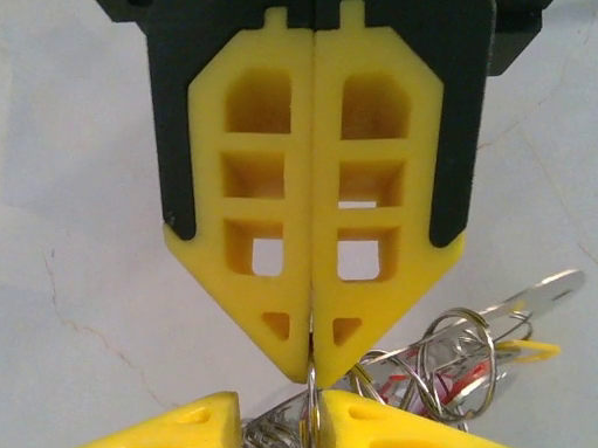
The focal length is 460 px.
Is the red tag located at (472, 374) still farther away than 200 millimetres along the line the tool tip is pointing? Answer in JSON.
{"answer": false}
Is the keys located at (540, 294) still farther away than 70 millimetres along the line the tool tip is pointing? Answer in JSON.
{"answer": true}
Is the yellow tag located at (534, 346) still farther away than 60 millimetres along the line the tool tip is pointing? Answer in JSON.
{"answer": true}
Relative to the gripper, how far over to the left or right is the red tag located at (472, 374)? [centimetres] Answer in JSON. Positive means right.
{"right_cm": 10.5}
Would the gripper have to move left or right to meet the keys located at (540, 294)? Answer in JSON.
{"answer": "right"}
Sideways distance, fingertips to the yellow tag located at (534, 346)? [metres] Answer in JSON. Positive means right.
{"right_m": 0.133}
